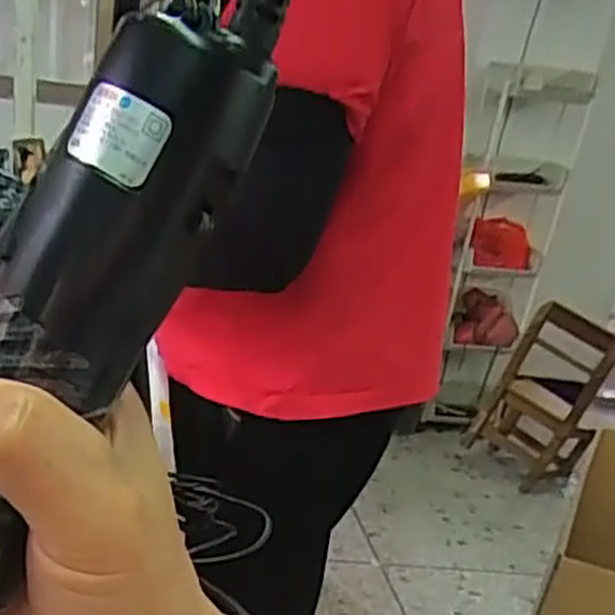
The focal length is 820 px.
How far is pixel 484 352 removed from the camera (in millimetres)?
2931

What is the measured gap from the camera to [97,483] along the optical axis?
17.3 centimetres

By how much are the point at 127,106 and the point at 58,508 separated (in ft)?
0.28

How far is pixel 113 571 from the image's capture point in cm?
17.4

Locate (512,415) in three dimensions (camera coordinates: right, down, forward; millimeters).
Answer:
(674, 372, 2823)

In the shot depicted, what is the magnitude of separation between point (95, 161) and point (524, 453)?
9.152 feet

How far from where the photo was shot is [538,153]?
2.77 m

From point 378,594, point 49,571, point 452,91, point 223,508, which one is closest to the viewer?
point 49,571

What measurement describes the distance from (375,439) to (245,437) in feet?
0.58

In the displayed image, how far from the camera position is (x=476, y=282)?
2922 millimetres

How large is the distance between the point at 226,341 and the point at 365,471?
273mm

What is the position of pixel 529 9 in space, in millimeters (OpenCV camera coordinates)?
(575, -766, 2514)

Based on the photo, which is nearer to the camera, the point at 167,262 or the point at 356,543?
the point at 167,262

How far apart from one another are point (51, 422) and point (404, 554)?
202.2 cm

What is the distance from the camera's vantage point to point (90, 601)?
0.570 ft

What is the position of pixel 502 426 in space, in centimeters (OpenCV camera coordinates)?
(64.5, 40.8, 282.3)

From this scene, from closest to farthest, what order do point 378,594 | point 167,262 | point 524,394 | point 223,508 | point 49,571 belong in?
1. point 49,571
2. point 167,262
3. point 223,508
4. point 378,594
5. point 524,394

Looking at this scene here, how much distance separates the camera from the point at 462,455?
107.48 inches

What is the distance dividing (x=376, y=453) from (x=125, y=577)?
796 mm

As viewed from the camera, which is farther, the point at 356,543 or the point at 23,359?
the point at 356,543

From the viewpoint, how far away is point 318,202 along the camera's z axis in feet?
2.38

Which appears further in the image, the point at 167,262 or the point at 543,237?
the point at 543,237

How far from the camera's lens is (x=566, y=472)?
2.63 metres
